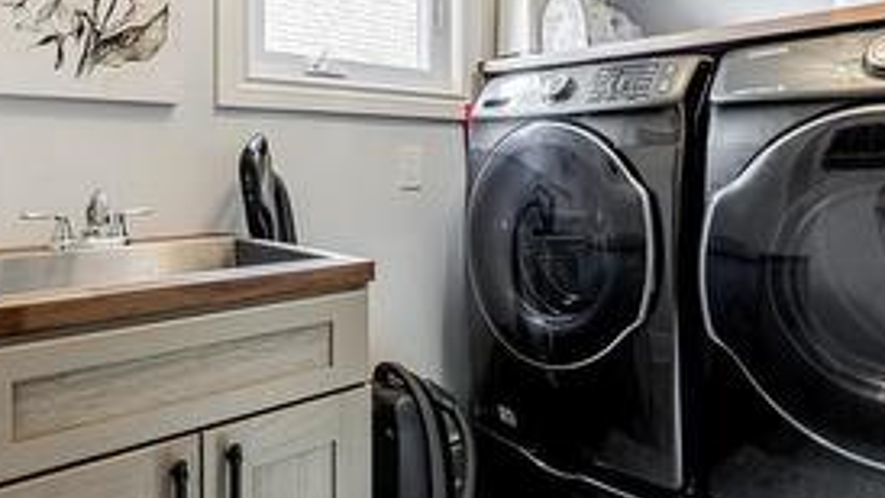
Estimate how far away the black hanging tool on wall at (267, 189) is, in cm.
160.6
